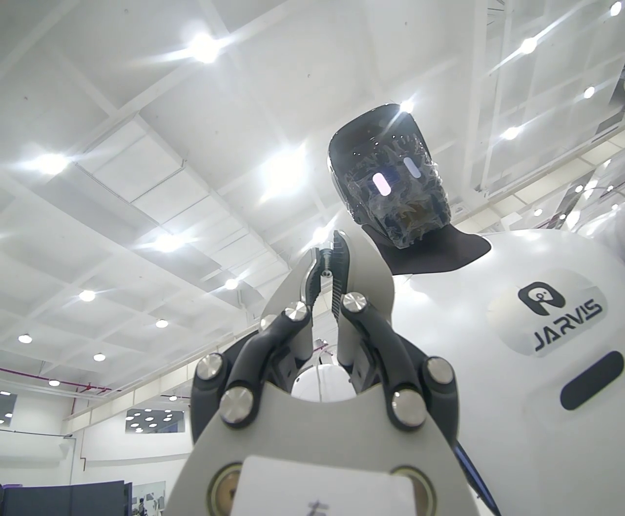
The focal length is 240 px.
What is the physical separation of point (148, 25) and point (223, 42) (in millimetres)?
791

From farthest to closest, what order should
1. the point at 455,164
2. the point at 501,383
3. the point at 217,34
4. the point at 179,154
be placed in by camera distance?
the point at 455,164 → the point at 179,154 → the point at 217,34 → the point at 501,383

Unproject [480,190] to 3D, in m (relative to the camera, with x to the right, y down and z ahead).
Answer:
(3.097, -1.081, 4.497)

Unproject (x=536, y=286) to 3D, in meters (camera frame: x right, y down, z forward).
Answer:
(0.200, 0.037, 0.211)

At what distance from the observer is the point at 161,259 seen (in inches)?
153.71

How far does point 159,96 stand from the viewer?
2632mm

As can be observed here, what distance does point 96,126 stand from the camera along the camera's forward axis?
2.77m

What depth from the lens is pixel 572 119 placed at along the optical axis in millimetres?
3636

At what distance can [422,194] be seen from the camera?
34.2cm

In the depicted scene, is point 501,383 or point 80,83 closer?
point 501,383

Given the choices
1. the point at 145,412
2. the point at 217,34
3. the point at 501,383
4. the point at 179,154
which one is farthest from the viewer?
the point at 145,412

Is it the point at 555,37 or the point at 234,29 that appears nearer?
the point at 234,29

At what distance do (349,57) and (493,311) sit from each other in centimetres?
353.2

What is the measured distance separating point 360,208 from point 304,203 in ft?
12.20

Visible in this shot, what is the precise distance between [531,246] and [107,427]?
7.86m

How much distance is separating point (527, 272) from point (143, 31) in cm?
372.4

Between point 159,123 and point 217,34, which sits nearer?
point 217,34

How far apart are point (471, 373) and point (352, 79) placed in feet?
11.85

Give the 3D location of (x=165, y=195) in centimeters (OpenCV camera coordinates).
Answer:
(-227.3, -74.5, 329.8)

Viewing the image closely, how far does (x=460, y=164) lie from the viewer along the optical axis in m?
4.13

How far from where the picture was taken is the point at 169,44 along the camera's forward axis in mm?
2354

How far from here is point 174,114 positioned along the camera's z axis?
2.80 metres

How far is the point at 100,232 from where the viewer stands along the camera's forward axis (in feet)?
10.92
